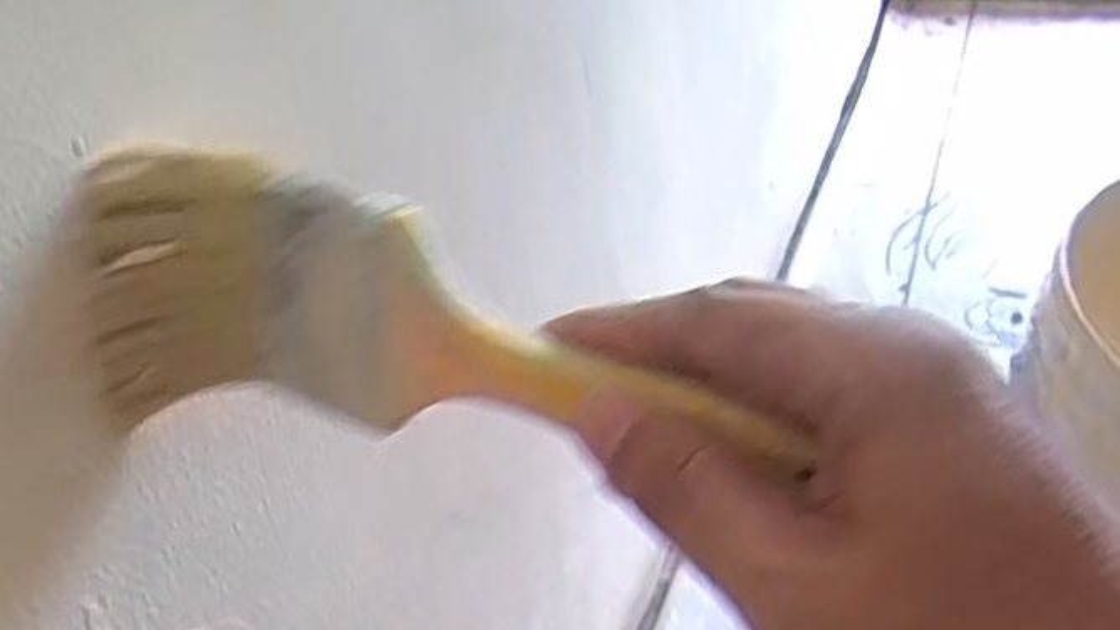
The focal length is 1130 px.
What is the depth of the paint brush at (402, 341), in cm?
26.0
